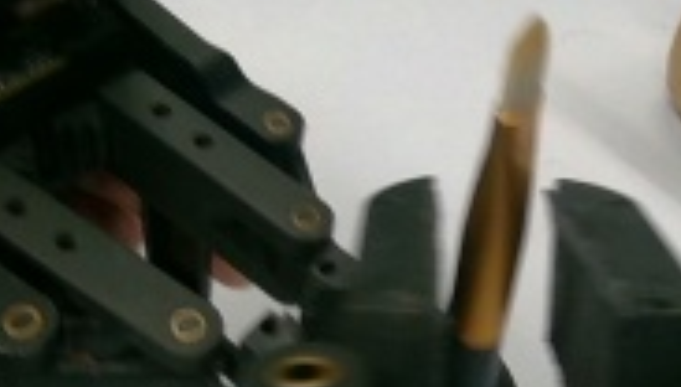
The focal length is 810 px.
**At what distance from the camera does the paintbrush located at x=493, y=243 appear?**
9.1 cm.

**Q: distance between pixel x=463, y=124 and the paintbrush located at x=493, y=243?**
24.5 cm.

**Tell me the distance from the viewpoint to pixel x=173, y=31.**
15.8 cm.

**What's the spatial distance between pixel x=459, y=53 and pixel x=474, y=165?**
7.8 cm.

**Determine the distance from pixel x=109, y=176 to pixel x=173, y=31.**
3.4 cm.

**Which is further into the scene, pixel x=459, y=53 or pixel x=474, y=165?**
Pixel x=459, y=53.

